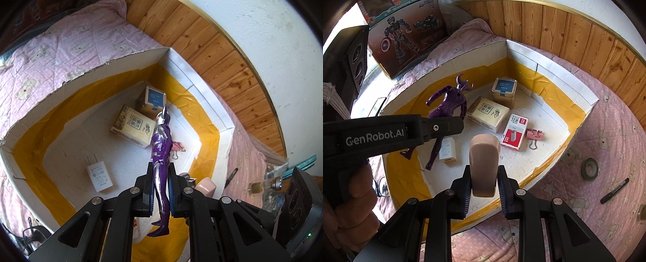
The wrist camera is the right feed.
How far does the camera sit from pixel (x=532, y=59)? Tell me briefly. Pixel (x=532, y=59) lies at roughly 19 centimeters from the camera.
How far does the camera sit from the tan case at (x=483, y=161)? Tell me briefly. The tan case at (x=483, y=161) lies at roughly 9 centimeters from the camera.
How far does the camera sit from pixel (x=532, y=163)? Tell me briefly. Pixel (x=532, y=163) lies at roughly 21 centimeters from the camera.
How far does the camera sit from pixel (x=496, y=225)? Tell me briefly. Pixel (x=496, y=225) lies at roughly 18 centimeters from the camera.
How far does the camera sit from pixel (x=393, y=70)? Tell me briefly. Pixel (x=393, y=70) lies at roughly 43 centimeters from the camera.
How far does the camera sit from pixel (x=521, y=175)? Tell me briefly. Pixel (x=521, y=175) lies at roughly 21 centimeters from the camera.
